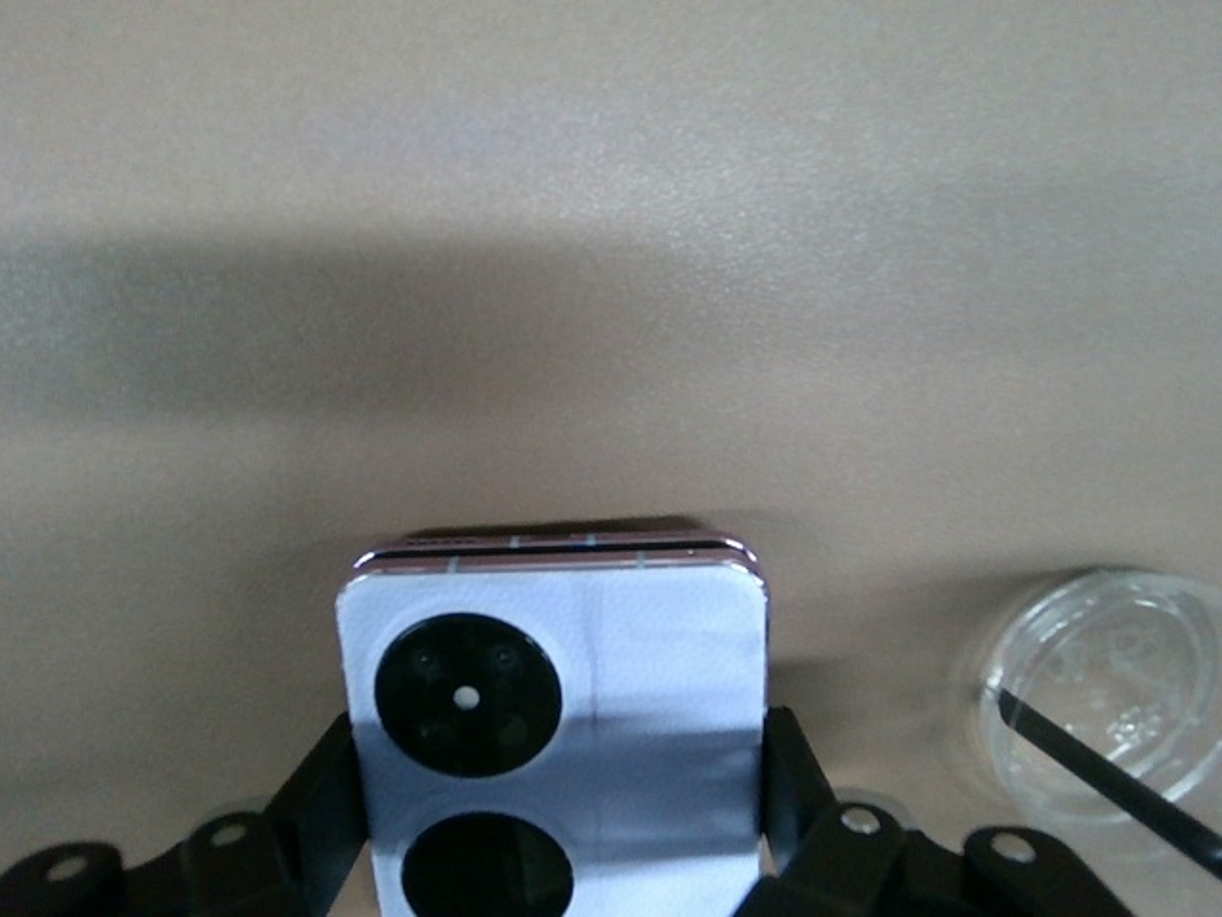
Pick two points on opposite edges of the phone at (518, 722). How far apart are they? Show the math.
Physical size ≈ 7.3 cm
Endpoints: (352, 722), (762, 722)
Size in the image = 762 − 352 = 410 px
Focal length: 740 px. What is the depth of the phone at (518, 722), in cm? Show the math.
Depth = focal length × physical size / size in the image = 740 × 7.3 / 410 = 13.2 cm
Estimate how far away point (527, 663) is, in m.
0.127
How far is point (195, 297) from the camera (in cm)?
12.4
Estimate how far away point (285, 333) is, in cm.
12.7
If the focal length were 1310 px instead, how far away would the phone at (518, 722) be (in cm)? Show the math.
Depth = focal length × physical size / size in the image = 1310 × 7.3 / 410 = 23.3 cm
